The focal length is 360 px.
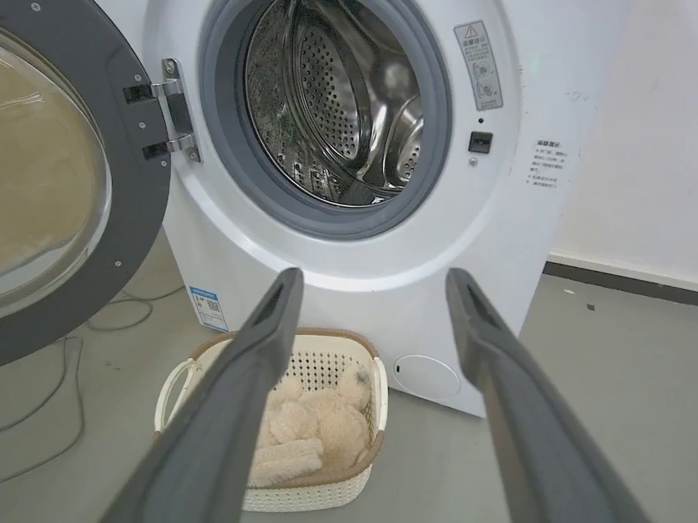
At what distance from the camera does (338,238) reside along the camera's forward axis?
53.9 cm

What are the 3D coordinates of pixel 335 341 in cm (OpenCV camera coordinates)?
(-2.3, 13.9, 61.7)

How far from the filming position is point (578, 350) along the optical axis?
0.756 metres

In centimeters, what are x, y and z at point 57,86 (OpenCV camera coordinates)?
(-29.1, -17.5, 35.5)

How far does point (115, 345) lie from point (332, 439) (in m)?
0.601

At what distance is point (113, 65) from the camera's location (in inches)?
16.72

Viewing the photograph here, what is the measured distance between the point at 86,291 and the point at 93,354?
41.0 centimetres

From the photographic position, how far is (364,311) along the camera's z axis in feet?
1.881

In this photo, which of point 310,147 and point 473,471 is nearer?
point 473,471

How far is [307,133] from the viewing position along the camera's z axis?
0.892 metres

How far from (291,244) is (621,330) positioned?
79.1 cm

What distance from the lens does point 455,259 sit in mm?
451

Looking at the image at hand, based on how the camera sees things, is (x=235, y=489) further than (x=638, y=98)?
No

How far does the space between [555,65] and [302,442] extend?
1.643ft

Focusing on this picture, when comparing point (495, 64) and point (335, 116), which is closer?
point (495, 64)

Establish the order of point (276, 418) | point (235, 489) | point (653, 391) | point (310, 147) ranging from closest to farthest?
1. point (235, 489)
2. point (276, 418)
3. point (653, 391)
4. point (310, 147)

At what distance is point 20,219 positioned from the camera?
376mm

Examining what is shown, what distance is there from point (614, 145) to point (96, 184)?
94.9cm

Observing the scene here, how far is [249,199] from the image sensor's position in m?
0.571

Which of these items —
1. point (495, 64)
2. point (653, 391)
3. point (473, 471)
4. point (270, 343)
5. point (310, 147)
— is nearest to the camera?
point (270, 343)

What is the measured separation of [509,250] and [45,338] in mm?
599

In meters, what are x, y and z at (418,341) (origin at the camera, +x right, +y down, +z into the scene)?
(0.111, 0.129, 0.564)

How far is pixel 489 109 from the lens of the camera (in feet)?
1.181
